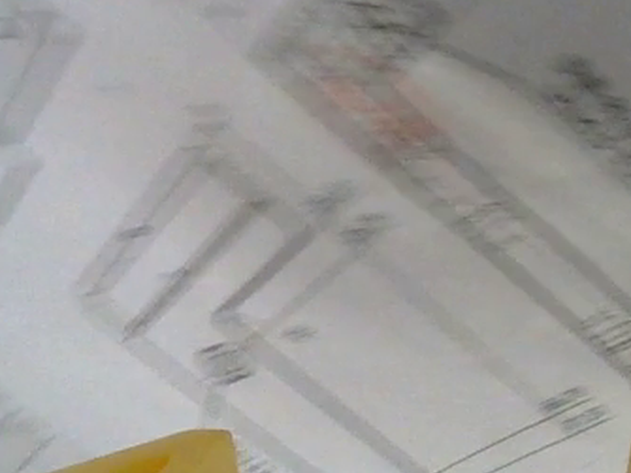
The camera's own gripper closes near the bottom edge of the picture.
If I want the fingers aimed exactly at the files @ (390,127), how do I shift them without going forward?
Slide 0.2 in to the left and 1.5 in up.
Please estimate how far the files @ (390,127) lies ahead of the gripper tips along its pointing axis.
It's 0.8 in.
